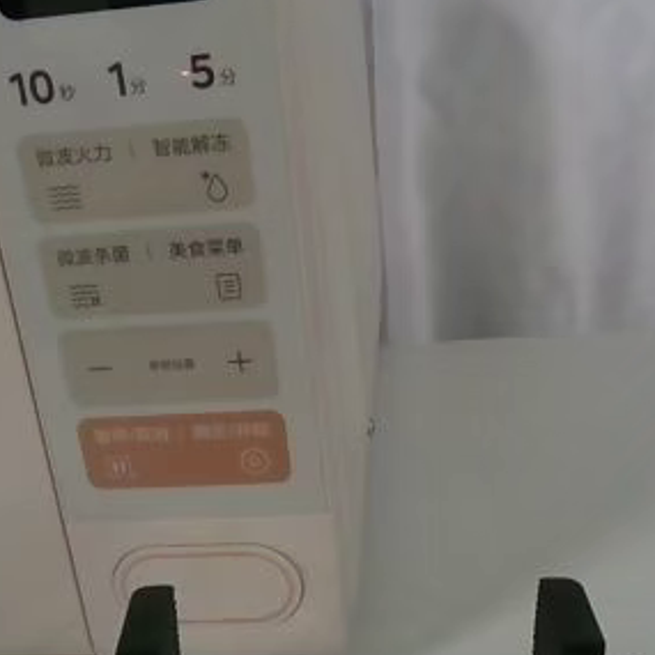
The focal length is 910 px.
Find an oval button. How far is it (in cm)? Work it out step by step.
Location: (230, 584)
Opposite edges: (116, 584), (302, 584)
Apparent span = 302 − 116 = 186 px
True span ≈ 5.6 cm
Depth = focal length × true span ÷ apparent span = 910 × 5.6 ÷ 186 = 27.4 cm
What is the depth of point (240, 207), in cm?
22.5
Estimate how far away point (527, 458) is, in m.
0.40
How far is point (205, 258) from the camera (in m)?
0.23
